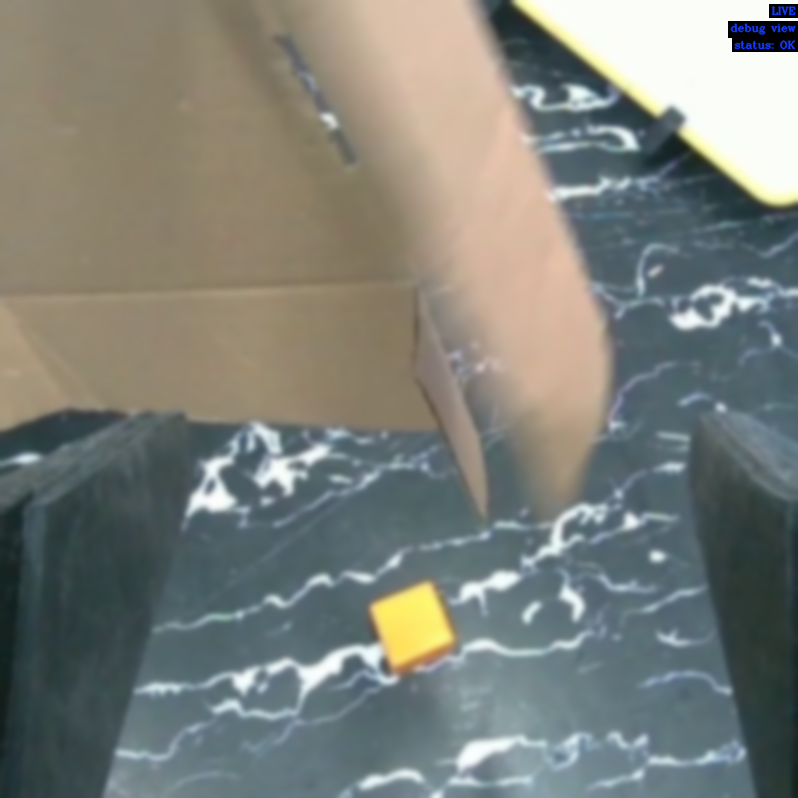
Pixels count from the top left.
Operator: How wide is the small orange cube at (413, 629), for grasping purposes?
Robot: about 3.1 centimetres
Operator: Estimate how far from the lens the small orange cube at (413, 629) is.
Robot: about 38.1 centimetres
